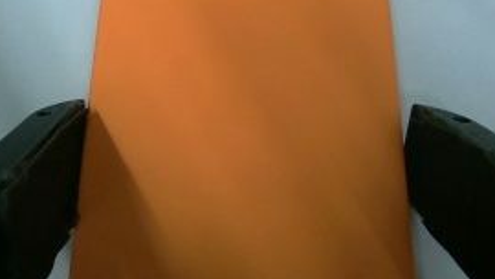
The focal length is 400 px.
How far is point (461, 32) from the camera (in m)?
0.112
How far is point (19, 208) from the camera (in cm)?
5.9
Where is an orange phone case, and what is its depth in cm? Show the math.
Location: (244, 199)
Endpoints: (90, 93), (396, 93)
Size in the image = 396 - 90 = 306 px
Actual size ≈ 6.6 cm
Depth = focal length · actual size / size in the image = 400 · 6.6 / 306 = 8.6 cm
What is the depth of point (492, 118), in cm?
10.5
